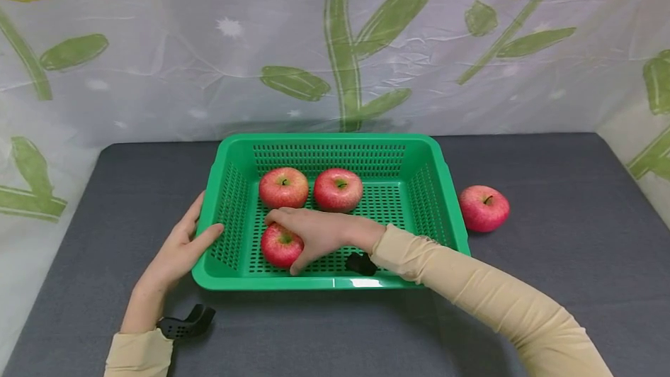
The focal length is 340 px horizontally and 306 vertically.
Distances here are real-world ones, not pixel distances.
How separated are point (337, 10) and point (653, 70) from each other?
1.822 feet

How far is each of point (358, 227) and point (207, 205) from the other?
0.21 meters

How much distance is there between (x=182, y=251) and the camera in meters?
0.40

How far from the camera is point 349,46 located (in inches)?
17.60

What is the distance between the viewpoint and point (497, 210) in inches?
20.66

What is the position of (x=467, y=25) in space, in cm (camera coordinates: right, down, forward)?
(17.2, -23.5, 43.6)

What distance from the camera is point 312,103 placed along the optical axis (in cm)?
56.0

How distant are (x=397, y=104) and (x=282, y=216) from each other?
295 millimetres

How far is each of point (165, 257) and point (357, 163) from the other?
1.102ft

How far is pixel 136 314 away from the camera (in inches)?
14.93

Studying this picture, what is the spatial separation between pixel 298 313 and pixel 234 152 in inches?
11.10

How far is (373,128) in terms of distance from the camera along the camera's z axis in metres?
0.65

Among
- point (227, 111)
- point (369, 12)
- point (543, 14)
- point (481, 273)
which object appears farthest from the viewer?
point (227, 111)

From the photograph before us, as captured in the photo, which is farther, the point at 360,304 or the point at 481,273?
the point at 360,304

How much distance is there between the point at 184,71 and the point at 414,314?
0.50m

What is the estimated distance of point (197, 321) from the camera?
0.41 meters

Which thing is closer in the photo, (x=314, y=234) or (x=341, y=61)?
(x=314, y=234)

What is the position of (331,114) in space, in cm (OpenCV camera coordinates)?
(-0.7, -14.6, 60.5)

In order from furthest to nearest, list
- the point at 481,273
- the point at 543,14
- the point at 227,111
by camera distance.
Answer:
1. the point at 227,111
2. the point at 543,14
3. the point at 481,273

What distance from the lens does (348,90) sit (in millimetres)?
546

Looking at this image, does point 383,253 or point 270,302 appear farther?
point 270,302

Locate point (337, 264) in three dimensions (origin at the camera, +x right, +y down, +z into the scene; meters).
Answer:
(0.003, 0.108, 0.443)

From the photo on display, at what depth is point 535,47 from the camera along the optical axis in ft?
1.62
